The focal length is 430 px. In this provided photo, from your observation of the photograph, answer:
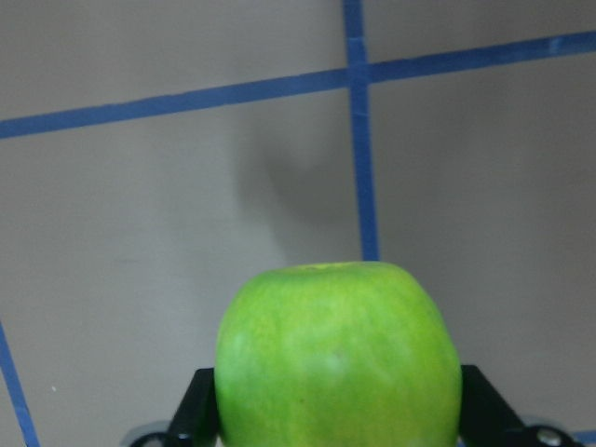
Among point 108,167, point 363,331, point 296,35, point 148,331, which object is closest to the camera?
point 363,331

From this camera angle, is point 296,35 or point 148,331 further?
point 148,331

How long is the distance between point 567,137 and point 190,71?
204 millimetres

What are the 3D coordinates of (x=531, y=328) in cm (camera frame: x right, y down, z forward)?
(13.8, 6.2, 25.8)

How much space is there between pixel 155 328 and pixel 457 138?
0.209 metres

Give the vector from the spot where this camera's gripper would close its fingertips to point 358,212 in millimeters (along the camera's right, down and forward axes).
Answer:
(21, -64, 84)

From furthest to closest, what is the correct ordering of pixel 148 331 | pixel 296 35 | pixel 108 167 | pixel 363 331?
pixel 148 331, pixel 108 167, pixel 296 35, pixel 363 331

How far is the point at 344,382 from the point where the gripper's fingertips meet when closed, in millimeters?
53

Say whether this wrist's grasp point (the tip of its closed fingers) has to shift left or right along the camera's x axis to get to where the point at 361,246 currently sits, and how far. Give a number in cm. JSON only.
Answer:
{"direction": "right", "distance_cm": 2.3}

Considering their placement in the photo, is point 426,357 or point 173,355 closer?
point 426,357

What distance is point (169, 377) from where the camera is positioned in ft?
0.903

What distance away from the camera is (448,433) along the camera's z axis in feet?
0.409

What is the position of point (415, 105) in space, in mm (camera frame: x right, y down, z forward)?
(61, -63, 229)

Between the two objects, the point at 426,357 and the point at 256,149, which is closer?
the point at 426,357

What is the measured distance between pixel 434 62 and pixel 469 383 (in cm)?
16.2

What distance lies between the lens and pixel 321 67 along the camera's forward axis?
0.226m

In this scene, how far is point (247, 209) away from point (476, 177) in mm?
128

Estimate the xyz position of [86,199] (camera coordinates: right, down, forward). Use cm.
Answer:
(-12.3, -1.5, 24.8)

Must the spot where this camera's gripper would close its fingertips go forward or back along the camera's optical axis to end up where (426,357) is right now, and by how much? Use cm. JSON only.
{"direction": "back", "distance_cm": 4.1}

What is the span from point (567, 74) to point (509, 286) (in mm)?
119

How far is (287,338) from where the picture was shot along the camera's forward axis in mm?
117

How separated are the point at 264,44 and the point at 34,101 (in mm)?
130

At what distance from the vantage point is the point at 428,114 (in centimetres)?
22.9

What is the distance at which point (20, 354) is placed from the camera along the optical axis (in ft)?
0.901

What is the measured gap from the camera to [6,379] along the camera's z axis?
0.279m

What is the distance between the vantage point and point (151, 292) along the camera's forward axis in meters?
0.261

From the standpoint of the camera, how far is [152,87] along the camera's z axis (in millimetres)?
232
